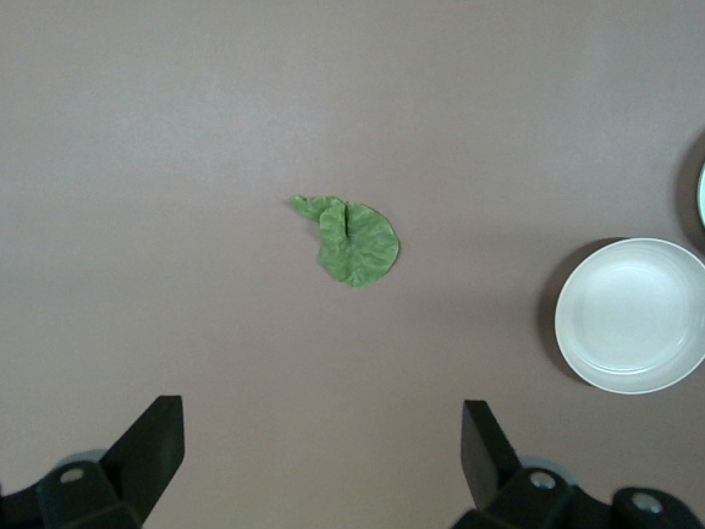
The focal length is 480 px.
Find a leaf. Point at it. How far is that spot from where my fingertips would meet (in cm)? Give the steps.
Where the fingertips would meet: pixel (323, 423), depth ~ 16.4 cm
Leaf: pixel (358, 251), depth ~ 59.9 cm
Forward = object depth - fingertip depth = 59.9 - 16.4 = 43.5 cm
Right of the fingertips ~ 1.7 cm
Down from the fingertips ~ -5.4 cm
Straight-line distance = sqrt(forward**2 + right**2 + down**2) = sqrt(43.5**2 + 1.7**2 + (-5.4)**2) = 43.9 cm
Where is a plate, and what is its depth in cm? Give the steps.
Position in the image: (638, 307)
Edges: (579, 375), (695, 258)
Size in the image = sqrt((695 - 579)**2 + (375 - 258)**2) = 165 px
Physical size ~ 19.6 cm
Distance from the camera = focal length * physical size / size in the image = 480 * 19.6 / 165 = 57.0 cm
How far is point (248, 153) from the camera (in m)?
0.598
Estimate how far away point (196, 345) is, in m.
0.636
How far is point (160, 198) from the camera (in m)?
0.612
